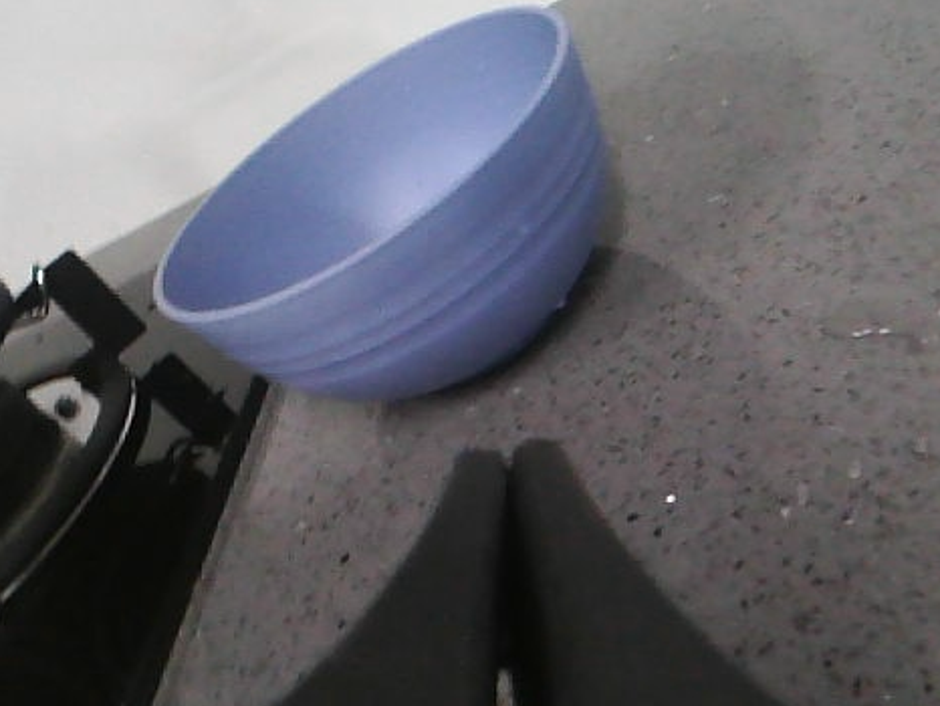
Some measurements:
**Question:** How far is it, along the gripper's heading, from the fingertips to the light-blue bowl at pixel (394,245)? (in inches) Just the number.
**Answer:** 4.7

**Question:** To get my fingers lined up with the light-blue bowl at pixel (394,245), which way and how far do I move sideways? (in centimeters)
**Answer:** left 2.8

